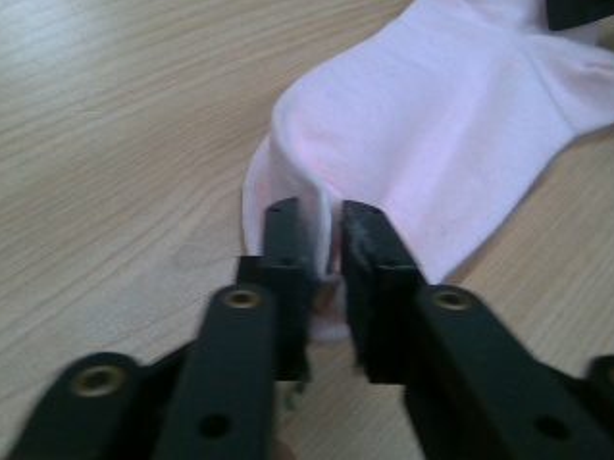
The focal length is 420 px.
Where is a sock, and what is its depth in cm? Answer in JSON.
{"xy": [422, 127], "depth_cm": 13.4}
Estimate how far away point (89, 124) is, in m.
0.126
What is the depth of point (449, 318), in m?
0.065
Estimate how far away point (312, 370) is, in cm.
10.6
